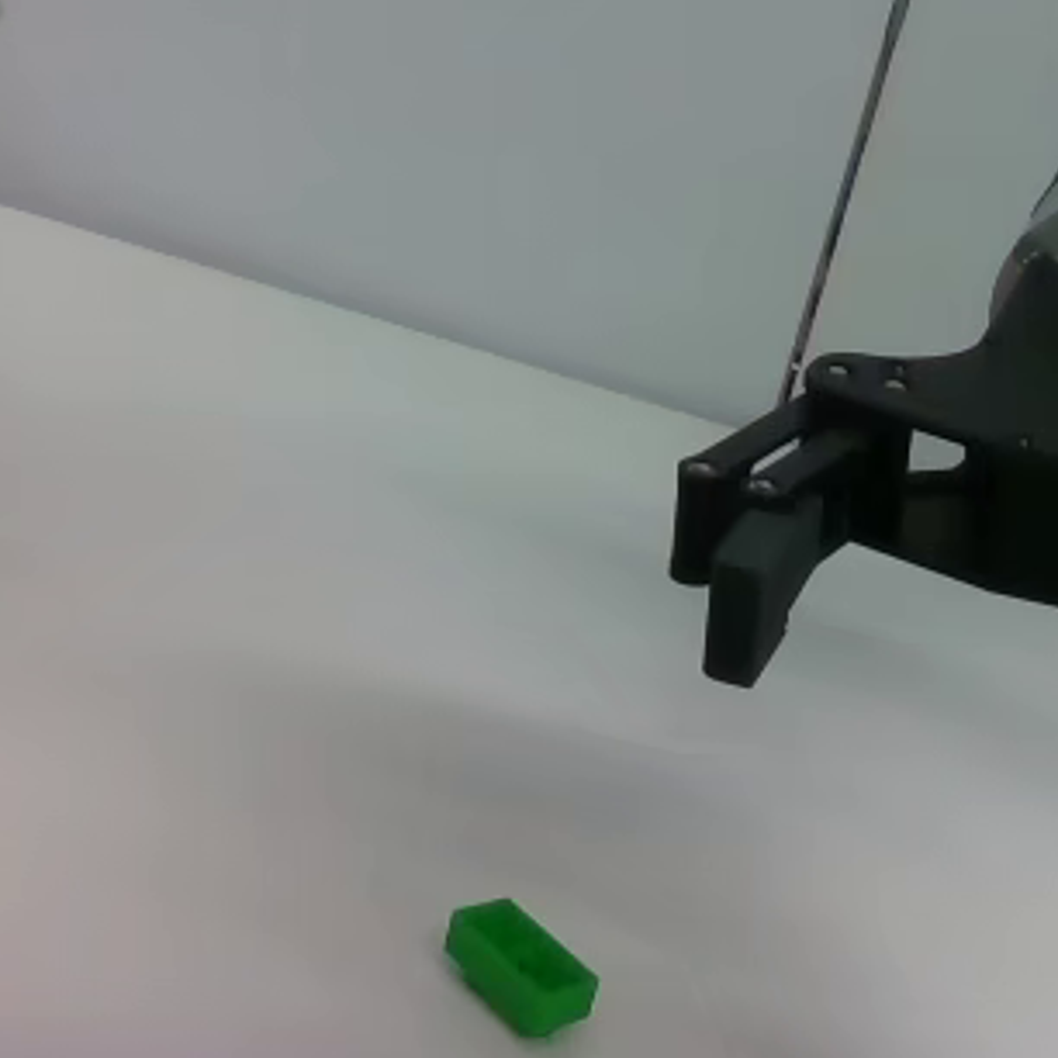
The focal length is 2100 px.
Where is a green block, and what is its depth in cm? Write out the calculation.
Location: (503, 952)
Endpoints: (484, 1000), (548, 936)
Apparent size = √((548 − 484)² + (1000 − 936)²) = 91 px
Real size ≈ 1.8 cm
Distance from the camera = focal length × real size ÷ apparent size = 2100 × 1.8 ÷ 91 = 41.5 cm
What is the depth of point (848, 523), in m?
0.39
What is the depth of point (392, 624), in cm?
59.3
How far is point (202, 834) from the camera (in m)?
0.47
